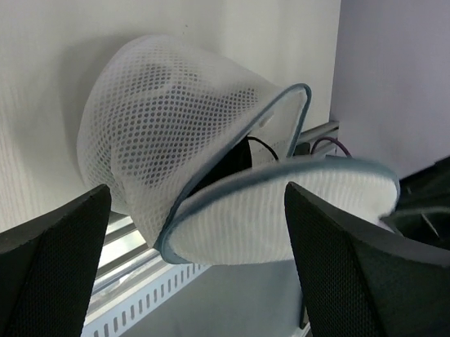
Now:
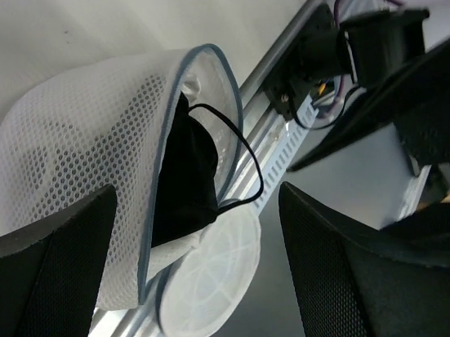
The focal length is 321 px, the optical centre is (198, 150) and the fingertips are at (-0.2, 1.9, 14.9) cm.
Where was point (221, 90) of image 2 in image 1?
[288, 129]
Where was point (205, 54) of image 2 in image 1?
[298, 95]
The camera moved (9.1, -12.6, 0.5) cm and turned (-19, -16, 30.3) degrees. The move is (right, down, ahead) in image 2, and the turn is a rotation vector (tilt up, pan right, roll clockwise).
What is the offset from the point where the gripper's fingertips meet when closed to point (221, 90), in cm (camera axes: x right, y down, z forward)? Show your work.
In image 1: (288, 129)
Lens distortion: small
Without the rotation = (288, 129) rotated by (19, 16, -30.3) degrees = (347, -73)
Disparity in y = -73 - 90 = -163 px
Pixels from centre = -73 - 150 = -223 px
Depth = (focal length * move down - pixels from centre * move ahead) / disparity = (321 * (-12.6) - (-223) * 0.5) / (-163) = (-4044.6 - (-111.5)) / (-163) = -3933.1 / (-163) = 24.1 cm
Right of the camera = (x - centre x) * depth / focal length = (221 - 198) * 24.1 / 321 = 1.7 cm
Down from the camera = (y - centre y) * depth / focal length = (90 - 150) * 24.1 / 321 = -4.5 cm
From the fingertips = (right, down, depth) - fingertips = (1.7, -4.5, 24.1) - (-0.2, 1.9, 14.9) = (1.9, -6.4, 9.2) cm
Between the fingers? no
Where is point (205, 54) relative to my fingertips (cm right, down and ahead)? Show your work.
In image 1: (298, 95)
Lens distortion: small
Without the rotation = (298, 95) rotated by (19, 16, -30.3) degrees = (341, -126)
Disparity in y = -126 - 54 = -180 px
Pixels from centre = -126 - 150 = -276 px
Depth = (focal length * move down - pixels from centre * move ahead) / disparity = (321 * (-12.6) - (-276) * 0.5) / (-180) = (-4044.6 - (-138)) / (-180) = -3906.6 / (-180) = 21.7 cm
Right of the camera = (x - centre x) * depth / focal length = (205 - 198) * 21.7 / 321 = 0.5 cm
Down from the camera = (y - centre y) * depth / focal length = (54 - 150) * 21.7 / 321 = -6.5 cm
From the fingertips = (right, down, depth) - fingertips = (0.5, -6.5, 21.7) - (-0.2, 1.9, 14.9) = (0.7, -8.4, 6.8) cm
Between the fingers? no
